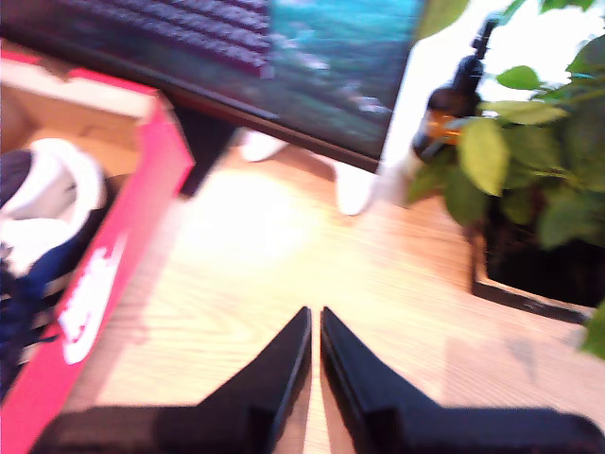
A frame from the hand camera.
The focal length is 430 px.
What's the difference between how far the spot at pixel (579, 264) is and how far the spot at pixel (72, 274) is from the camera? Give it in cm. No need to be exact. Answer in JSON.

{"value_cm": 7}

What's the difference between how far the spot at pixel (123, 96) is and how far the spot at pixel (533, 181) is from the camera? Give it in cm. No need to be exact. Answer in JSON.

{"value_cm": 8}

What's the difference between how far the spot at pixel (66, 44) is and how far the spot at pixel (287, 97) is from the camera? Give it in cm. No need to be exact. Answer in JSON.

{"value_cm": 6}

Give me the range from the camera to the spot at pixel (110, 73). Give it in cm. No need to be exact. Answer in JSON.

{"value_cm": 40}

